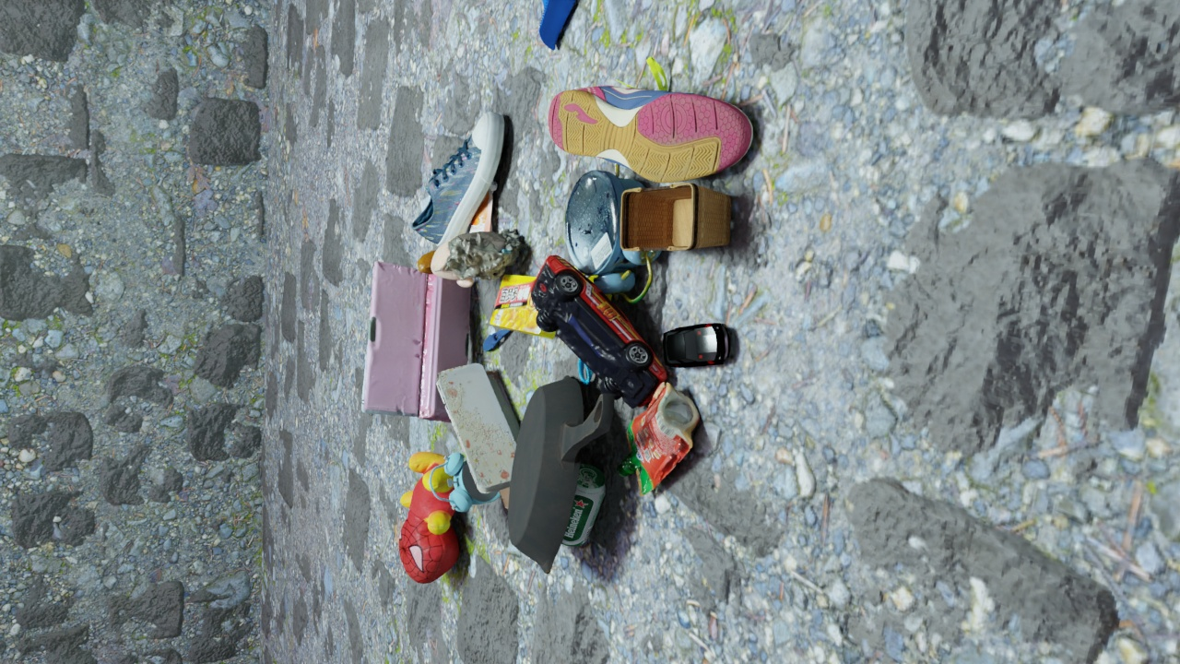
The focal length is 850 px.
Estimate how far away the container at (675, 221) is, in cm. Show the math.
Edge pixels: (620, 216), (731, 216)
Actual span parallel to the image plane ≈ 11.0 cm
Span in pixels = 731 - 620 = 111 px
Distance from the camera = focal length · actual span / span in pixels = 850 · 11.0 / 111 = 84.2 cm
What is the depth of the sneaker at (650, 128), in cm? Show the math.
Edge pixels: (547, 123), (751, 142)
Actual span parallel to the image plane ≈ 21.0 cm
Span in pixels = √((751 - 547)² + (142 - 123)²) = 205 px
Distance from the camera = focal length · actual span / span in pixels = 850 · 21.0 / 205 = 87.1 cm
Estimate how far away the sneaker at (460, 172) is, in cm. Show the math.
Edge pixels: (497, 113), (428, 240)
Actual span parallel to the image plane ≈ 21.6 cm
Span in pixels = √((497 - 428)² + (240 - 113)²) = 145 px
Distance from the camera = focal length · actual span / span in pixels = 850 · 21.6 / 145 = 126.6 cm
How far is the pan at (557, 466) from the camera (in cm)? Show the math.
Edge pixels: (582, 382), (514, 545)
Actual span parallel to the image plane ≈ 20.4 cm
Span in pixels = √((582 - 514)² + (545 - 382)²) = 177 px
Distance from the camera = focal length · actual span / span in pixels = 850 · 20.4 / 177 = 98.0 cm
